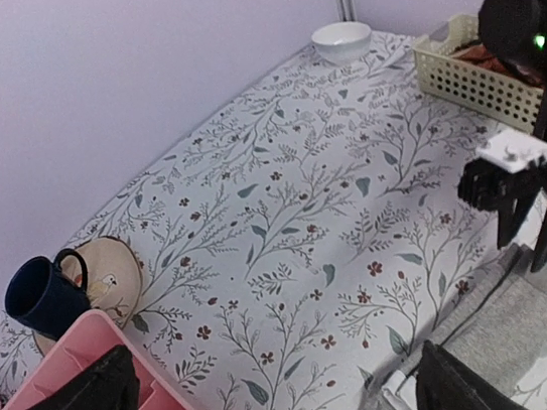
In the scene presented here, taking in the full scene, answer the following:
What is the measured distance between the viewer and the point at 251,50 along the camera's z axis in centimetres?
65.2

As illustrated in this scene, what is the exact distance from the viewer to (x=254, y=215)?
0.45 meters

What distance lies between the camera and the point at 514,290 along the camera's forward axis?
0.26m

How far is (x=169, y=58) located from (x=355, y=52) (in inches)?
13.50

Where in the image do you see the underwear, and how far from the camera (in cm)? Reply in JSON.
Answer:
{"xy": [505, 324], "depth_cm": 24.6}

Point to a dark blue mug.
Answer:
[41, 295]

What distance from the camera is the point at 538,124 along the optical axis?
213 millimetres

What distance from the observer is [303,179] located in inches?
18.27

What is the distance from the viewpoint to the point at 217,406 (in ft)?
0.97

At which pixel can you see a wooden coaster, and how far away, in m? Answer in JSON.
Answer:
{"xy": [112, 274], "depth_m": 0.430}

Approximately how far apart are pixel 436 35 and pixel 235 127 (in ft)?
1.31

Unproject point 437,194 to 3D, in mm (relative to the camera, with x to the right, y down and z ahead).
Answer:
(200, -11, 387)

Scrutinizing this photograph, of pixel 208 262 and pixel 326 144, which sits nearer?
pixel 208 262

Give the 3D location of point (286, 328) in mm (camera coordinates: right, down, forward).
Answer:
(13, 126, 334)

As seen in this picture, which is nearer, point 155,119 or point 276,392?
point 276,392

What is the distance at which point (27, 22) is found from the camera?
1.146 ft

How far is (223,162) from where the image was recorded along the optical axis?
1.761 ft

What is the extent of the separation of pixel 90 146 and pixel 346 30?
21.17 inches

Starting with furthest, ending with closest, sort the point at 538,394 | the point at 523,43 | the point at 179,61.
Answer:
the point at 179,61, the point at 538,394, the point at 523,43

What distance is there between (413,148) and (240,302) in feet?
1.01
